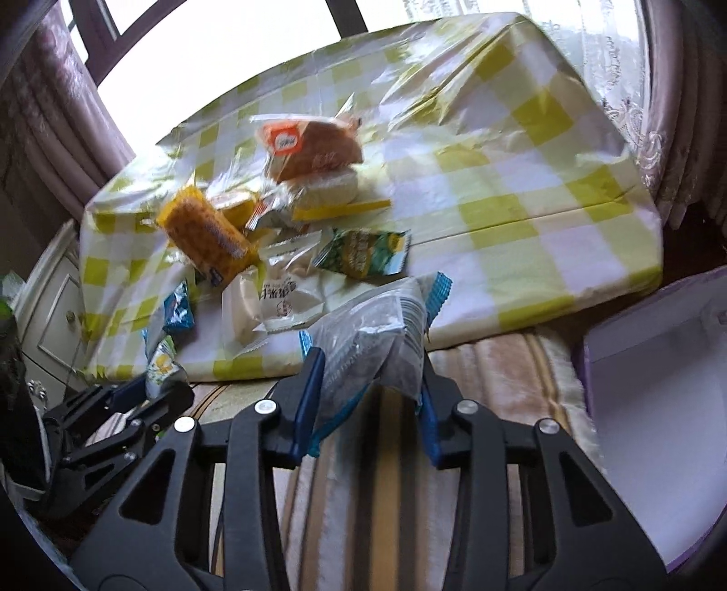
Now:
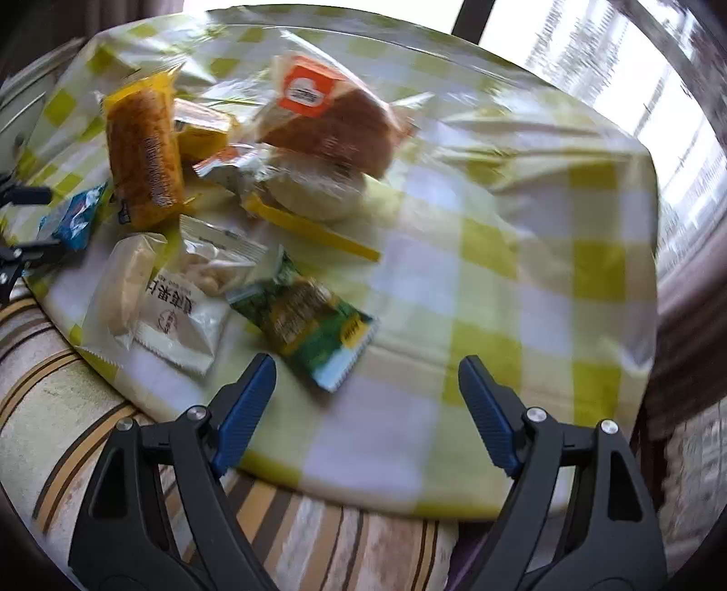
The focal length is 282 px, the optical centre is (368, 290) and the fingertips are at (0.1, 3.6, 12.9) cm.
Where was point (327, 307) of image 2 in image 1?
[372, 235]
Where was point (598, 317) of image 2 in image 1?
[564, 146]
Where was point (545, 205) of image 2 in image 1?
[477, 105]
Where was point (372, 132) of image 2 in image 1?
[336, 138]
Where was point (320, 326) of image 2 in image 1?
[375, 248]
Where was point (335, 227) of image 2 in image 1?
[354, 201]
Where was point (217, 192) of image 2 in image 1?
[269, 235]
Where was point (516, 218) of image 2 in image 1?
[466, 128]
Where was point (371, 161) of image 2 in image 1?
[348, 154]
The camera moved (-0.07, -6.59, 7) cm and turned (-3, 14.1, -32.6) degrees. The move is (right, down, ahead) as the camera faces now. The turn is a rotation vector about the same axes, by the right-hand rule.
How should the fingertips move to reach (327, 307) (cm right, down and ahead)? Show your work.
Same point in image 1: (372, 235)
Lens distortion: small
Corrected for the turn = (372, 235) rotated by (3, -14.1, 32.6) degrees = (339, 211)
Parallax in y = 211 − 307 = -96 px
Pixels from centre = 211 − 290 = -79 px
Depth = (focal length × move down − pixels from centre × move ahead) / parallax = (282 × (-6.59) − (-79) × 7) / (-96) = (-1858.38 − (-553)) / (-96) = -1305.38 / (-96) = 13.6 cm
Right of the camera = (x − centre x) × depth / focal length = (327 − 368) × 13.6 / 282 = -2.0 cm
Down from the camera = (y − centre y) × depth / focal length = (307 − 290) × 13.6 / 282 = 0.8 cm
From the fingertips = (right, down, depth) − fingertips = (-2.0, 0.8, 13.6) − (0.1, 3.6, 12.9) = (-2.1, -2.8, 0.7) cm
Would the fingertips close on that exact spot? no
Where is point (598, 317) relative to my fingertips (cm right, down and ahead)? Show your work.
Same point in image 1: (564, 146)
Lens distortion: too large to triangulate
Estimated depth ≈ 17.9 cm
Right of the camera ≈ 19.6 cm
Down from the camera ≈ 2.3 cm
From the fingertips = (right, down, depth) − fingertips = (19.6, 2.3, 17.9) − (0.1, 3.6, 12.9) = (19.5, -1.3, 5.0) cm
Would the fingertips close on that exact spot? no
